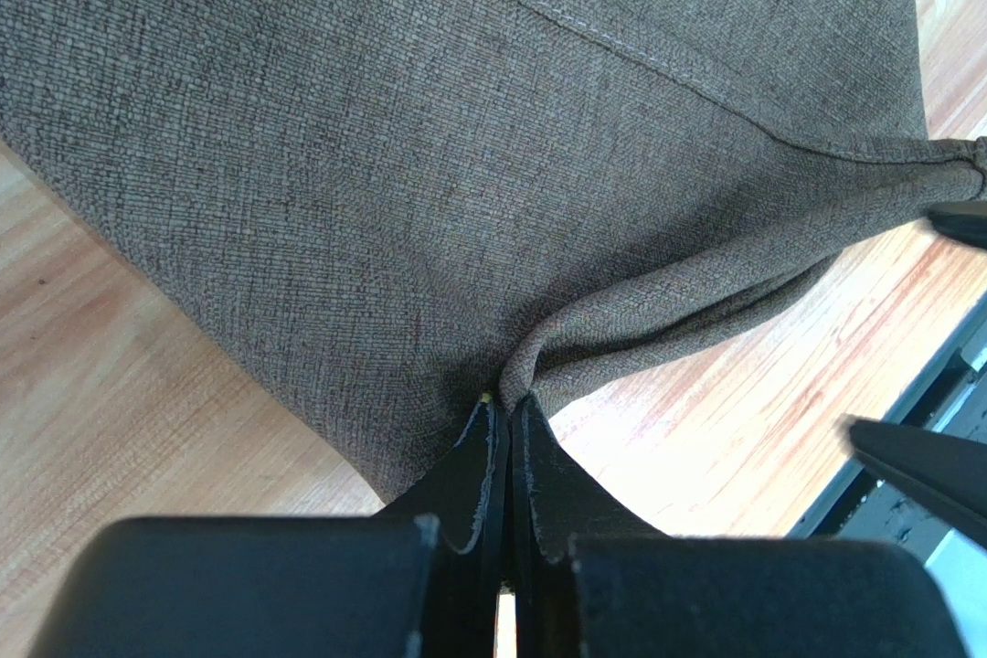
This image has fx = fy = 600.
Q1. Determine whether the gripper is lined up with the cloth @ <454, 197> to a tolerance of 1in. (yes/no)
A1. no

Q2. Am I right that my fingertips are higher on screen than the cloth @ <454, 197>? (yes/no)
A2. No.

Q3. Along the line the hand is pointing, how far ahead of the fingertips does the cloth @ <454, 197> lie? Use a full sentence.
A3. In the gripper's forward direction, the gap from the tips to the cloth @ <454, 197> measures 2.6cm.

